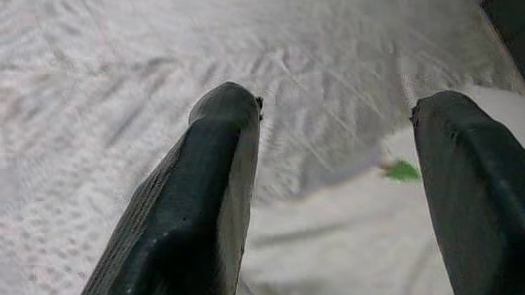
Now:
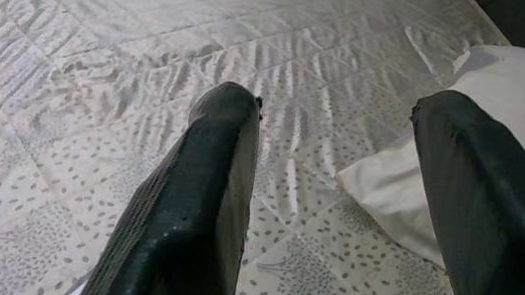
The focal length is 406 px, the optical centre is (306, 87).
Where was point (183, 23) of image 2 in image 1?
[145, 32]
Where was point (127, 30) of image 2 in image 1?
[80, 35]
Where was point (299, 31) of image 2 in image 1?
[271, 51]
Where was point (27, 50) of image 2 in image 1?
out of view
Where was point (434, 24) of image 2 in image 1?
[438, 56]
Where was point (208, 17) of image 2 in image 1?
[175, 28]
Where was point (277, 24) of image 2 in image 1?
[248, 41]
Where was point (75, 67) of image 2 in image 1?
[7, 67]
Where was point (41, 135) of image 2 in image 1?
out of view
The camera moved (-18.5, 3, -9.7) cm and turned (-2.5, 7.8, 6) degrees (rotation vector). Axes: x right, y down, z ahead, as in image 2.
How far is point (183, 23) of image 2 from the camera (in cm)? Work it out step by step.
Same point in image 1: (145, 32)
Lens distortion: small
Without the rotation = (145, 32) rotated by (2.5, -7.8, -6) degrees = (69, 31)
Disparity in x = 69 − 183 = -114 px
Pixels from centre = 69 − 306 = -237 px
Depth = (focal length × move right − pixels from centre × move ahead) / disparity = (406 × (-18.5) − (-237) × (-9.7)) / (-114) = (-7511 − 2298.9) / (-114) = -9809.9 / (-114) = 86.1 cm
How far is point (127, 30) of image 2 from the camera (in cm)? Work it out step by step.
Same point in image 1: (80, 35)
Lens distortion: small
Without the rotation = (80, 35) rotated by (2.5, -7.8, -6) degrees = (-6, 41)
Disparity in x = -6 − 127 = -133 px
Pixels from centre = -6 − 306 = -312 px
Depth = (focal length × move right − pixels from centre × move ahead) / disparity = (406 × (-18.5) − (-312) × (-9.7)) / (-133) = (-7511 − 3026.4) / (-133) = -10537.4 / (-133) = 79.2 cm
